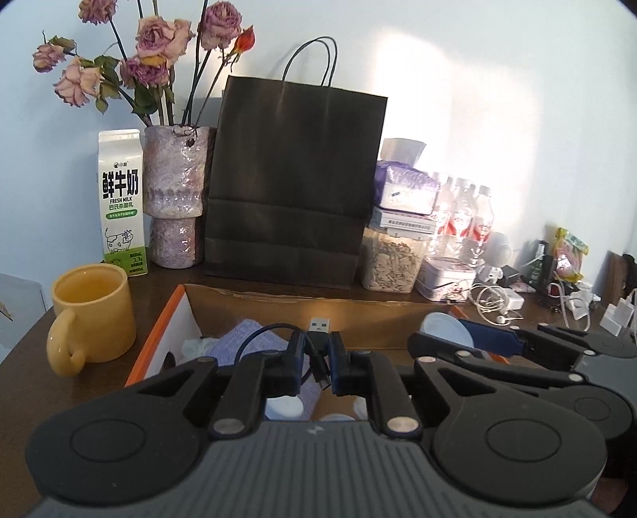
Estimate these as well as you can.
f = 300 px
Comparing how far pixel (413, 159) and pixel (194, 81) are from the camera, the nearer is pixel (194, 81).
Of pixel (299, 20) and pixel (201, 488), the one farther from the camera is pixel (299, 20).
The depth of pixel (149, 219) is 0.458 m.
